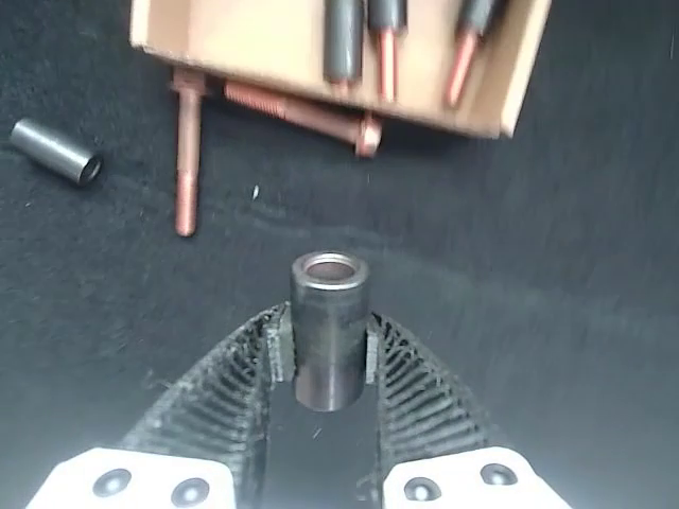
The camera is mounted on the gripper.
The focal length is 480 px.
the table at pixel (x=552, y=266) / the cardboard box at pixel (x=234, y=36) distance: 18.6 centimeters
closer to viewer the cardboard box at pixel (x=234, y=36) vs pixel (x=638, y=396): the cardboard box at pixel (x=234, y=36)
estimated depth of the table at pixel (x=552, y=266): 24.0 centimeters
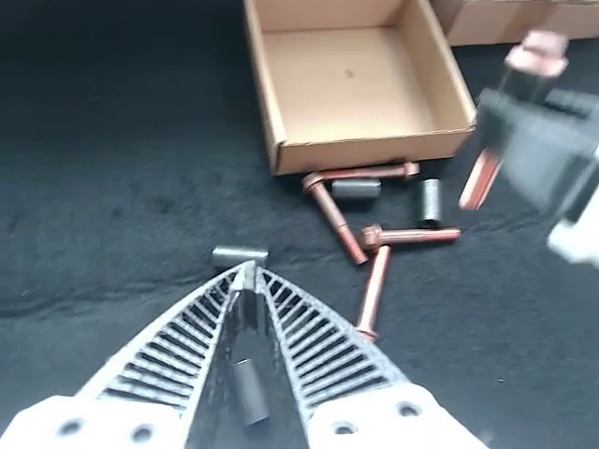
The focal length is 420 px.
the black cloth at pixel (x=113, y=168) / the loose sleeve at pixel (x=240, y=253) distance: 9.8 centimeters
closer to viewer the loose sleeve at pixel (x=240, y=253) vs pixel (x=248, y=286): pixel (x=248, y=286)
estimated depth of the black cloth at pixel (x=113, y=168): 27.2 centimeters
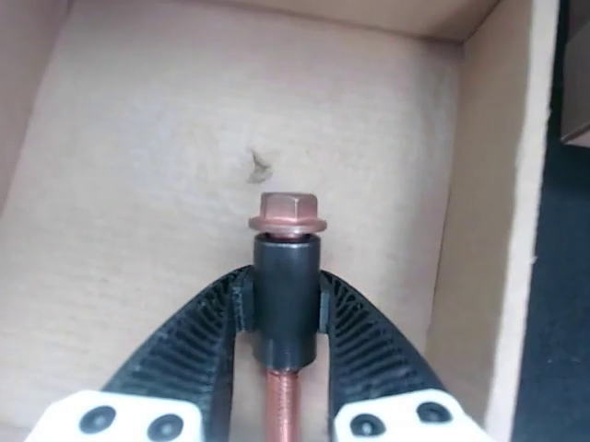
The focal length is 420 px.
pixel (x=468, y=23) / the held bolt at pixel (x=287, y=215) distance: 9.5 centimeters
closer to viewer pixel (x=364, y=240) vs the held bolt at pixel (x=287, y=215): the held bolt at pixel (x=287, y=215)
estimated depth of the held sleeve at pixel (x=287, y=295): 11.7 centimeters
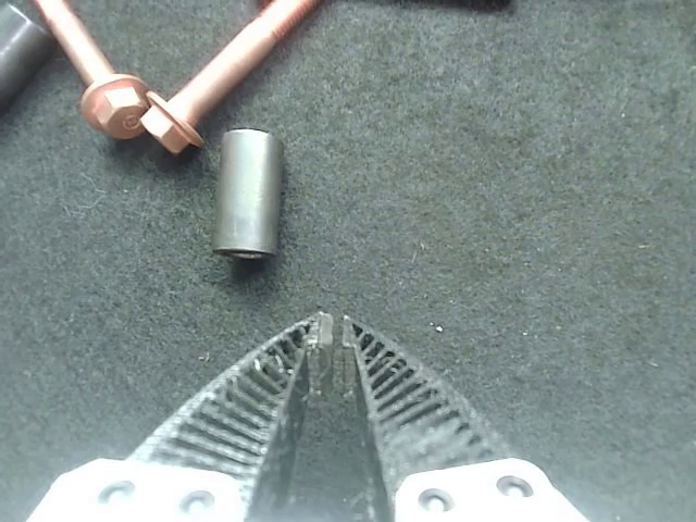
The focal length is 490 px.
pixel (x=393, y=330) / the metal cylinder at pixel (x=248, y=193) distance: 5.7 centimeters
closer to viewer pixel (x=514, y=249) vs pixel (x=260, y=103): pixel (x=514, y=249)
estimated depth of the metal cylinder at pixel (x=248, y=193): 14.3 centimeters
